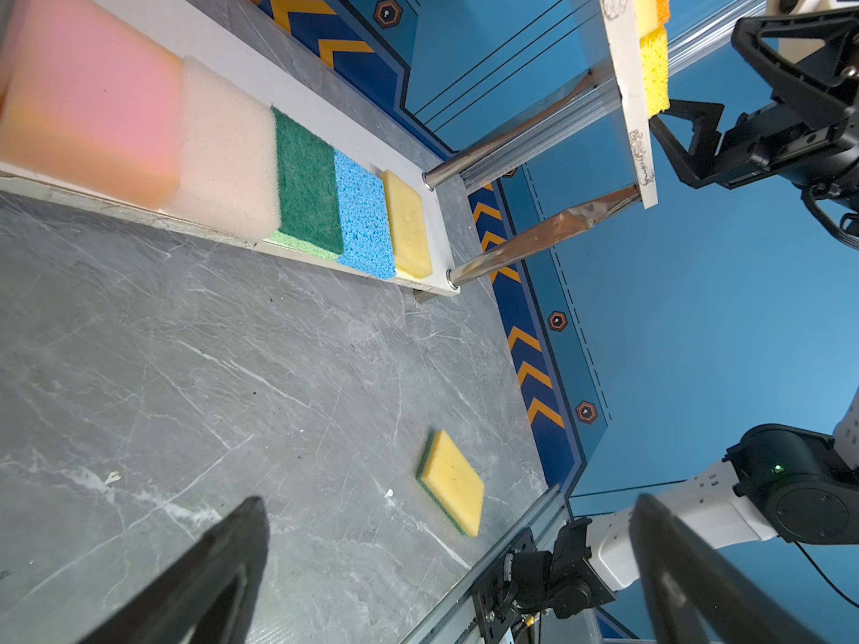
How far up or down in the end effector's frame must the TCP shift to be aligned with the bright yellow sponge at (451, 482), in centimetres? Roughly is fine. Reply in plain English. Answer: The up/down offset of the bright yellow sponge at (451, 482) from the tool axis, in gripper coordinates, is 32 centimetres down.
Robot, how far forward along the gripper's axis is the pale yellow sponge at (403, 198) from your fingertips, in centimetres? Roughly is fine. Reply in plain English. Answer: In the gripper's forward direction, the gap from the tips to the pale yellow sponge at (403, 198) measures 42 centimetres.
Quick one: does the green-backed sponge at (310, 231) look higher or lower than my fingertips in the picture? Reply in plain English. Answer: In the picture, the green-backed sponge at (310, 231) appears higher than the fingertips.
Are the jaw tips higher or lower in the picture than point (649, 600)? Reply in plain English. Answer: In the picture, the jaw tips appear higher than point (649, 600).
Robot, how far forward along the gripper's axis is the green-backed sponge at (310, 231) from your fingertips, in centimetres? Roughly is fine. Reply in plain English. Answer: In the gripper's forward direction, the gap from the tips to the green-backed sponge at (310, 231) measures 25 centimetres.
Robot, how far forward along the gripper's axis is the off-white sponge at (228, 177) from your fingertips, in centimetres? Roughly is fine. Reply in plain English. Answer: In the gripper's forward direction, the gap from the tips to the off-white sponge at (228, 177) measures 21 centimetres.
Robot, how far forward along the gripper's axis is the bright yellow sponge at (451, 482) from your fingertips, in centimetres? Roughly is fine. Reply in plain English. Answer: In the gripper's forward direction, the gap from the tips to the bright yellow sponge at (451, 482) measures 27 centimetres.
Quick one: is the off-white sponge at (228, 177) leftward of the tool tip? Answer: Yes
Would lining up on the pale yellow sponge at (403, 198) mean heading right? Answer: No
